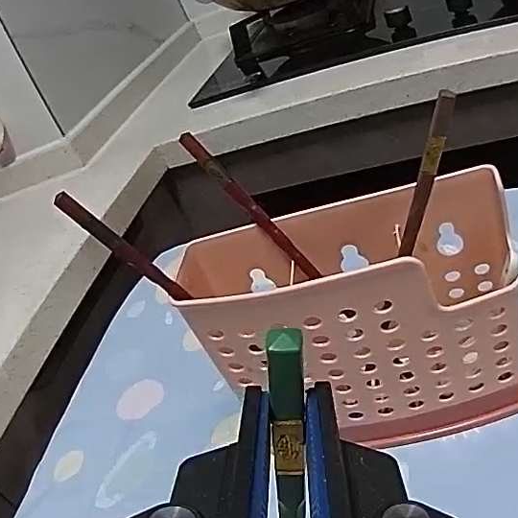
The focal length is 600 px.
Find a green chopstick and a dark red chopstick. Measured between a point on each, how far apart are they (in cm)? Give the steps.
Green chopstick: at (283, 343), depth ≈ 11.2 cm
Dark red chopstick: at (64, 200), depth ≈ 28.5 cm
Offset in the image plane ≈ 12.1 cm
Depth offset = 28.5 − 11.2 = 17.3 cm
Total distance = √(offset in the image plane² + depth offset²) = √(12.1² + 17.3²) = 21.1 cm
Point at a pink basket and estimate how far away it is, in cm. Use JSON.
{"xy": [416, 343], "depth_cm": 31.1}
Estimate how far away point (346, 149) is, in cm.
76.1
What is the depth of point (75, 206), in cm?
28.7
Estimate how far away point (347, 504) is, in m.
0.08
